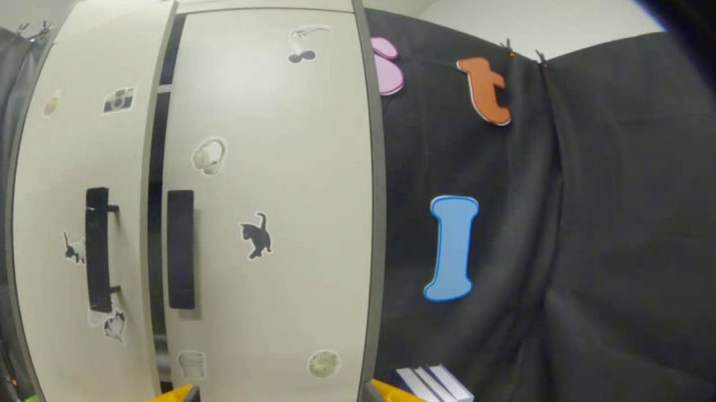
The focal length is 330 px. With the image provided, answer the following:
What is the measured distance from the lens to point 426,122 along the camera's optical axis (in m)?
0.84

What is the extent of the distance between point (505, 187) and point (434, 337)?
0.53 m

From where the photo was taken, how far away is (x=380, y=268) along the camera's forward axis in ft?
0.91

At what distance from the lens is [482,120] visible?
2.880 feet

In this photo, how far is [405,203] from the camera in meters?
0.81

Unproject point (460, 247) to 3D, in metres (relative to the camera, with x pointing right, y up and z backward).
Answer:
(0.285, -0.132, -0.842)

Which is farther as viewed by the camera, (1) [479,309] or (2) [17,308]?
(1) [479,309]

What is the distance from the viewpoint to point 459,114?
86.2cm

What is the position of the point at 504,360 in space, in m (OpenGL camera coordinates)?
(0.516, -0.538, -0.848)

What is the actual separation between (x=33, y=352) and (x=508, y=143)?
113.8 centimetres

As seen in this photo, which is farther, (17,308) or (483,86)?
(483,86)

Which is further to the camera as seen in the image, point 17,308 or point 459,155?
point 459,155

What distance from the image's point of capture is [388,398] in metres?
0.12

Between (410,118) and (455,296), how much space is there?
1.813 ft

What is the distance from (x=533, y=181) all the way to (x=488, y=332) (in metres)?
0.52

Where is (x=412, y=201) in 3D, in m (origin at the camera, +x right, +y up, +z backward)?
(0.140, 0.002, -0.819)

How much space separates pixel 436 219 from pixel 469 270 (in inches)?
7.51

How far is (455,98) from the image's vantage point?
2.835 ft

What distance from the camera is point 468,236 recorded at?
847 mm

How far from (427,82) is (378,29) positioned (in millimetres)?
232

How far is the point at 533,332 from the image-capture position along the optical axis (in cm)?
85.7
